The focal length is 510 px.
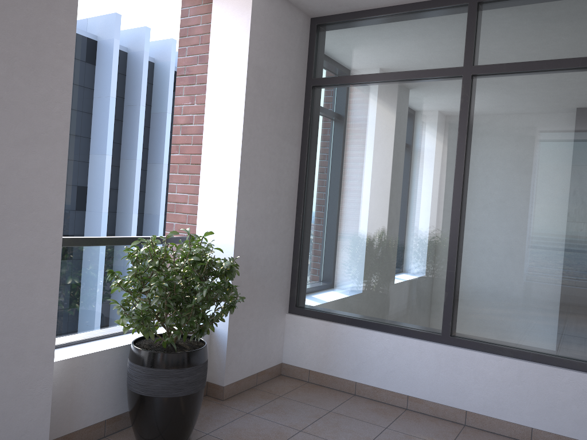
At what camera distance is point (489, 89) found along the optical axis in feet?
11.2

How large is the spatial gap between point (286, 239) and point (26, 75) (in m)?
2.31

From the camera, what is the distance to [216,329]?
3.53 meters

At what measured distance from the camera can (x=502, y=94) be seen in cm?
337

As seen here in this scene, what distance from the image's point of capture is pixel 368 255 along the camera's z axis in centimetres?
383

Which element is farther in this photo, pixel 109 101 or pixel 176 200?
pixel 109 101

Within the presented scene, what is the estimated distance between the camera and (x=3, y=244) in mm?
2118

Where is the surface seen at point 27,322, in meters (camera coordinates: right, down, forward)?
(-1.17, 0.45, 2.24)

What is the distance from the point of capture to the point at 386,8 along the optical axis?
3.77 m

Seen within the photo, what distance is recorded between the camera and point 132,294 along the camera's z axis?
9.34 feet

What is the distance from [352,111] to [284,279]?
143 cm

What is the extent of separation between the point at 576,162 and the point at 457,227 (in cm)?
82

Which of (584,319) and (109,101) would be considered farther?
(109,101)

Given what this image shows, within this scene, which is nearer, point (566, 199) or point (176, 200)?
point (566, 199)

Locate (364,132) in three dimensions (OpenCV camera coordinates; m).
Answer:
(0.54, -0.67, 3.87)

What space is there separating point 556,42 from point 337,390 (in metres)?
2.84

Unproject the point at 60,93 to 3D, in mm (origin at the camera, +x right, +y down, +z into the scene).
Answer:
(-1049, -569, 2289)

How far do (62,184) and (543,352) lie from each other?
2950 millimetres

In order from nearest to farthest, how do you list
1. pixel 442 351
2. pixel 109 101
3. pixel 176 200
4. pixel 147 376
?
pixel 147 376 < pixel 442 351 < pixel 176 200 < pixel 109 101

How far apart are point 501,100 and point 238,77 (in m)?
1.77

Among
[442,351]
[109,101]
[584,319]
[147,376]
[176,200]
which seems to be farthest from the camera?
[109,101]

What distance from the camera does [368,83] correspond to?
152 inches

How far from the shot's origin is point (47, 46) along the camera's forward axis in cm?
222
